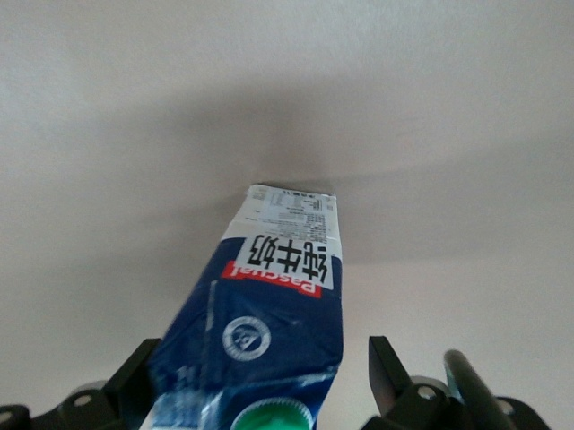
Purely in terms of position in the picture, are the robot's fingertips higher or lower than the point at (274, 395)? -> higher
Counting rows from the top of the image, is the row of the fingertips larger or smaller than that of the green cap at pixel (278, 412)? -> smaller
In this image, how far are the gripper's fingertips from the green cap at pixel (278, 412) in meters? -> 0.042 m
